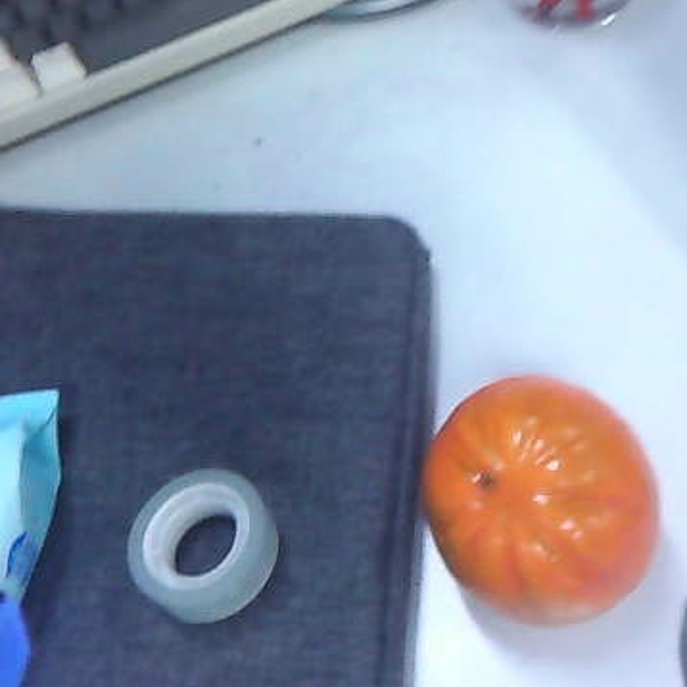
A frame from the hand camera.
Check this for me: is the glossy orange seen at (540, 494) narrower than 10 cm? Answer yes or no.
Yes
If the camera stays put, does the glossy orange seen at (540, 494) need to go right or left to end up horizontally centred?
left
